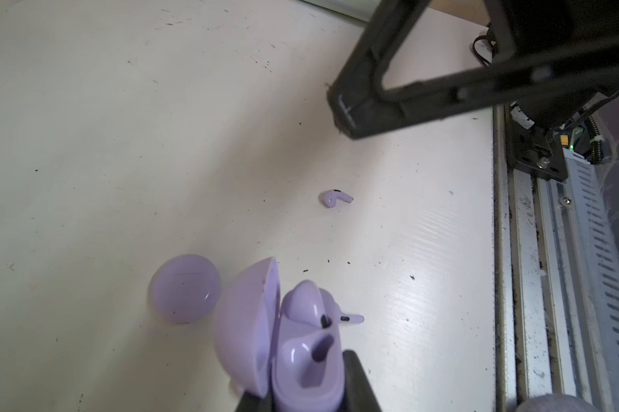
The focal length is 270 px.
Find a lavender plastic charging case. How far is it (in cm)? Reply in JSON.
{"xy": [263, 336], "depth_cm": 7.5}
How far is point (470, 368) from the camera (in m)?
0.218
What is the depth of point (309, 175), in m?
0.292
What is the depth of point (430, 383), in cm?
20.9
